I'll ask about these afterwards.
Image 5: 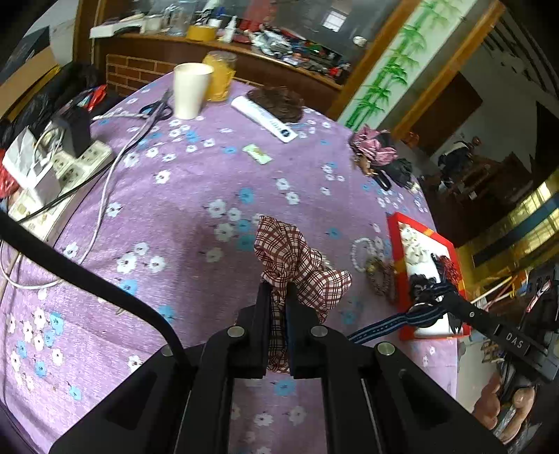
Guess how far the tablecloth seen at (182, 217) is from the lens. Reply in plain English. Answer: The tablecloth seen at (182, 217) appears at a camera distance of 26 centimeters.
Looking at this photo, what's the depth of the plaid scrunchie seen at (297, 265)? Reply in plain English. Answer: From the viewpoint of this photo, the plaid scrunchie seen at (297, 265) is 12 centimeters away.
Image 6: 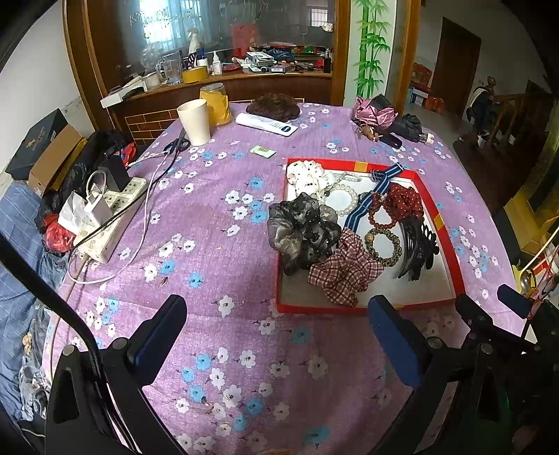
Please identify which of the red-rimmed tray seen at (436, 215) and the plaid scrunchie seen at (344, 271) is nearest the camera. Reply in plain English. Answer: Of the plaid scrunchie seen at (344, 271) and the red-rimmed tray seen at (436, 215), the one nearer the lens is the plaid scrunchie.
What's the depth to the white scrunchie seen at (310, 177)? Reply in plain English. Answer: The depth of the white scrunchie seen at (310, 177) is 32 centimeters.
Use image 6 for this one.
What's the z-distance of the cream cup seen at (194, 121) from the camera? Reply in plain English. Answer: The estimated depth of the cream cup seen at (194, 121) from the camera is 42 centimeters.
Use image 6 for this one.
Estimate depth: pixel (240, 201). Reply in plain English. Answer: Looking through the camera, pixel (240, 201) is about 35 centimeters away.
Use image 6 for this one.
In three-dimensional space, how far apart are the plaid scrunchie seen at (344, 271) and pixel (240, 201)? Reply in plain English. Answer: distance from the plaid scrunchie seen at (344, 271) to pixel (240, 201) is roughly 21 centimeters
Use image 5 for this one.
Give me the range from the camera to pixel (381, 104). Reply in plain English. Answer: Pixel (381, 104) has a depth from the camera of 72 centimeters.
